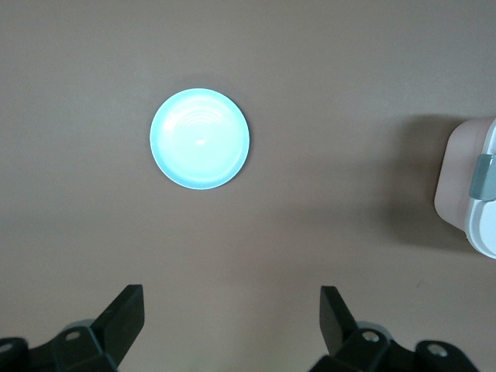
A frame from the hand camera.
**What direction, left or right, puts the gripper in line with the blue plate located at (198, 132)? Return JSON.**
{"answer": "left"}

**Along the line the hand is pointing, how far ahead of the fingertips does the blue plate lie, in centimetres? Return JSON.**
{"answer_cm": 41.3}

